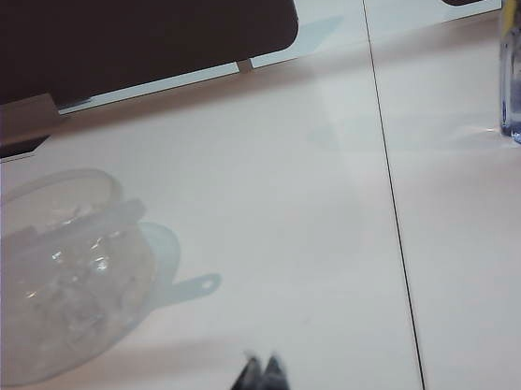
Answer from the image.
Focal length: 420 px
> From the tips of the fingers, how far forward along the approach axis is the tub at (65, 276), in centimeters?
Roughly 15.0 centimeters ahead of the tips.
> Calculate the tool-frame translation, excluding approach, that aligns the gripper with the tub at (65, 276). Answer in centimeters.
It's 15.2 centimeters left and 11.0 centimeters down.
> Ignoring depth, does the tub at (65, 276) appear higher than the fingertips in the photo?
Yes.
